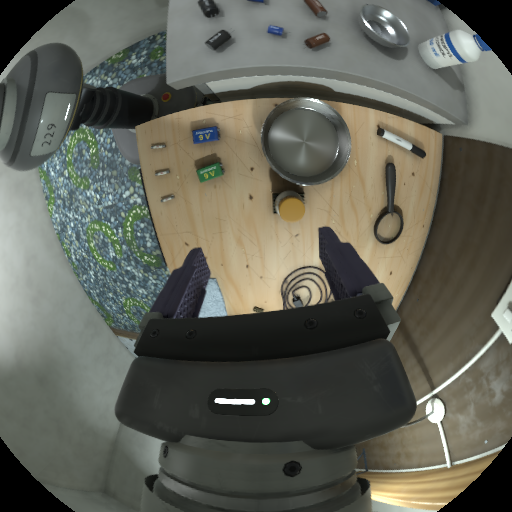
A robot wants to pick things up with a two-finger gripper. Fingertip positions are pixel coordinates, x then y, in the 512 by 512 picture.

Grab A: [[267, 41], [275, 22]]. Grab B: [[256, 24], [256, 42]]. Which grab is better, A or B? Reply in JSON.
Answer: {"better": "A", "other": "misses"}

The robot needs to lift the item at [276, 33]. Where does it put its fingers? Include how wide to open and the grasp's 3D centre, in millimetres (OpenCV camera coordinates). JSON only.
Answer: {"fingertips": [[272, 40], [278, 25]], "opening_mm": 34, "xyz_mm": [27, -308, 125]}

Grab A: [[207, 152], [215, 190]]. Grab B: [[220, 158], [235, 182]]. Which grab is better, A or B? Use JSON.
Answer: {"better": "A", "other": "slips"}

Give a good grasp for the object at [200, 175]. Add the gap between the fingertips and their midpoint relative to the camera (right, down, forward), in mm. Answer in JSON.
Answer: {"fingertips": [[207, 159], [215, 183]], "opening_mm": 47, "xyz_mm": [-81, -155, 316]}

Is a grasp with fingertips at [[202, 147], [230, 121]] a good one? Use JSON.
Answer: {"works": false, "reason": "slips"}

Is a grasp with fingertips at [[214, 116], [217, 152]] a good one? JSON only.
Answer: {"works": true}

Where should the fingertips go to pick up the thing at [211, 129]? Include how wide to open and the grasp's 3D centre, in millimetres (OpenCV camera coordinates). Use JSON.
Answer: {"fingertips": [[206, 123], [209, 147]], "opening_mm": 47, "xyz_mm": [-85, -214, 280]}

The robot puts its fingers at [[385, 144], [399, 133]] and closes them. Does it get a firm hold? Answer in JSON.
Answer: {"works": true}

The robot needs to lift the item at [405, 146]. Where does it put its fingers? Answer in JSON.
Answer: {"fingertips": [[400, 151], [403, 135]]}

